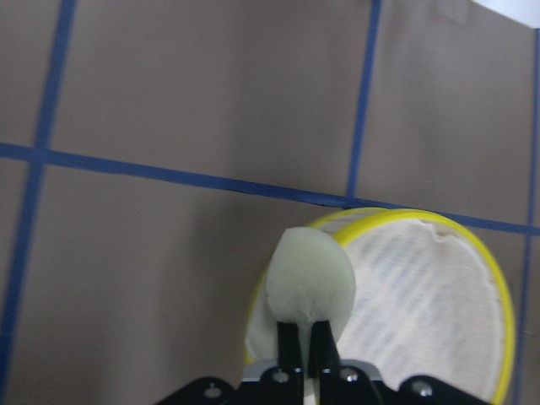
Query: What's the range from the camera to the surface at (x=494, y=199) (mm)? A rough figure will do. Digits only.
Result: 421
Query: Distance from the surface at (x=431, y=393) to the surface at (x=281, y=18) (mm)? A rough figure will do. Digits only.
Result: 312
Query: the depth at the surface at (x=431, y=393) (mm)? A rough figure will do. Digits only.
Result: 103
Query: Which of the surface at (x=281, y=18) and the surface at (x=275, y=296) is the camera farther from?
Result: surface at (x=281, y=18)
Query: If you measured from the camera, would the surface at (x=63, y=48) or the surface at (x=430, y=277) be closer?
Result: surface at (x=63, y=48)
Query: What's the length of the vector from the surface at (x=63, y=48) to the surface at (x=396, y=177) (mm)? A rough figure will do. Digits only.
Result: 294
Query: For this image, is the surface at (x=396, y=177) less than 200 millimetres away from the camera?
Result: no
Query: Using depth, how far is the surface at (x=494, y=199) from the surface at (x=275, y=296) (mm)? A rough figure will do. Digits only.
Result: 352
